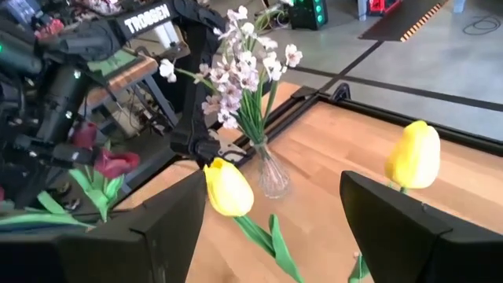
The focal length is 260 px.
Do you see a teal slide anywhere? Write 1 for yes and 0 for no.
0

Locate a yellow tulip with one point.
(228, 187)

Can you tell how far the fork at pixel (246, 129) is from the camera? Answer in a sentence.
I'd need a view that shows the fork, and this one doesn't.

